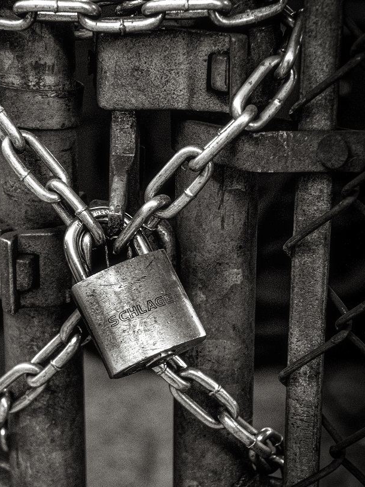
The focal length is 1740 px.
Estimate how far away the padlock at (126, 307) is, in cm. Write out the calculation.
Edges: (77, 219), (146, 368)
Real size: about 7.7 cm
Size in pixels = sqrt((146 - 77)^2 + (368 - 219)^2) = 164 px
Distance from the camera = focal length * real size / size in pixels = 1740 * 7.7 / 164 = 81.7 cm
